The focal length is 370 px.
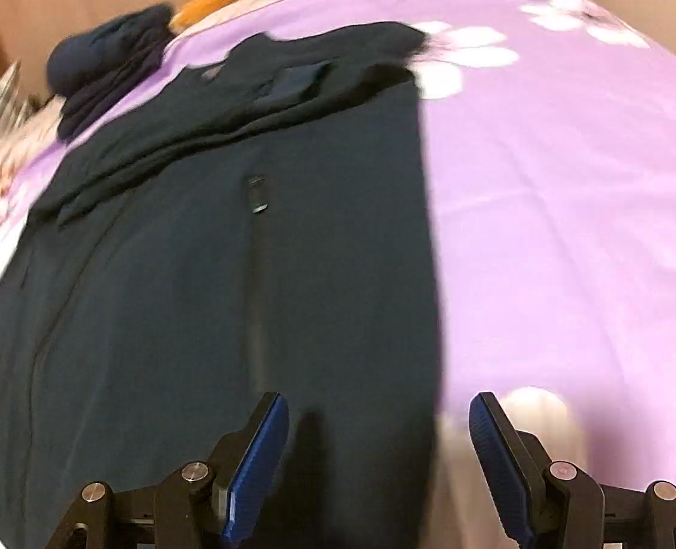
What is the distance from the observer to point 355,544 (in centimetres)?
9.9

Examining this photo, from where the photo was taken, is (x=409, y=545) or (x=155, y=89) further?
(x=155, y=89)

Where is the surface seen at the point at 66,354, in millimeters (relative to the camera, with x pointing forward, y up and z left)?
(193, -47, 180)

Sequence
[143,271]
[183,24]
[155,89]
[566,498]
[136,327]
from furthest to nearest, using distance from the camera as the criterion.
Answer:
[183,24] > [155,89] > [143,271] > [136,327] > [566,498]

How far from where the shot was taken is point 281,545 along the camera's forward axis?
0.10 m

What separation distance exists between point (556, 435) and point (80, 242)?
1.222 ft

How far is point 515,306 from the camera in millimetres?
139

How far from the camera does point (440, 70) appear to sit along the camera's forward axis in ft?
0.97

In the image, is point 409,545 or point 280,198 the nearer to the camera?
point 409,545

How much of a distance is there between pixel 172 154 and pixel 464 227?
0.26 meters

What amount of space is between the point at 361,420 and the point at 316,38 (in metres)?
0.48

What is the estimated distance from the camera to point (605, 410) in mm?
102

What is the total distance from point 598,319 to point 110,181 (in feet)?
1.28

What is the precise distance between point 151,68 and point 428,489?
777 mm

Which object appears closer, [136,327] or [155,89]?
[136,327]

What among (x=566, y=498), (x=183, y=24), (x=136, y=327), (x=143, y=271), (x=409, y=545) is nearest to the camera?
(x=566, y=498)

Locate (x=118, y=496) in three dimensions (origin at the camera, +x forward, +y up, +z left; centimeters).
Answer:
(6.7, -5.2, 5.6)

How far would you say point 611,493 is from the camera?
5.7 cm

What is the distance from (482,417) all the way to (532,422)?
31mm

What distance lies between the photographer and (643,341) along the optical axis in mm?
113

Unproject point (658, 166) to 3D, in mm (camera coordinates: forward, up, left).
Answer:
(161, 74, -195)

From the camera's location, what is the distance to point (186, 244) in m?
0.22

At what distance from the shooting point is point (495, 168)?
19.3 cm
